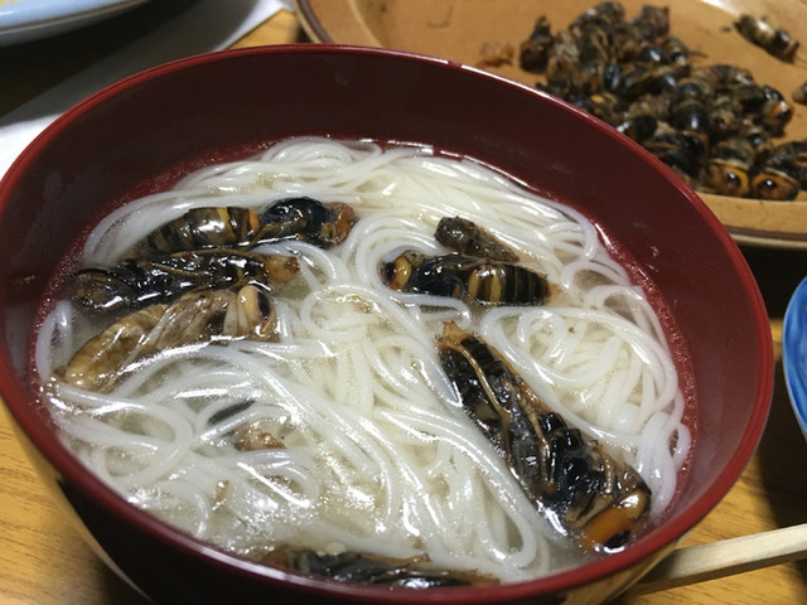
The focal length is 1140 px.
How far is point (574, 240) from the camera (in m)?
0.240
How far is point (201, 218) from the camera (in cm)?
21.3
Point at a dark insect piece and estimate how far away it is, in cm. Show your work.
Position in the image: (372, 570)
Edge pixels: (266, 557), (498, 582)
Span in the image = √((498 - 266)² + (582 - 557)²) = 233 px
Real span ≈ 3.3 cm
Depth = focal length · real span / span in the image = 1140 · 3.3 / 233 = 16.1 cm
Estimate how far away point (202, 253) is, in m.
0.208
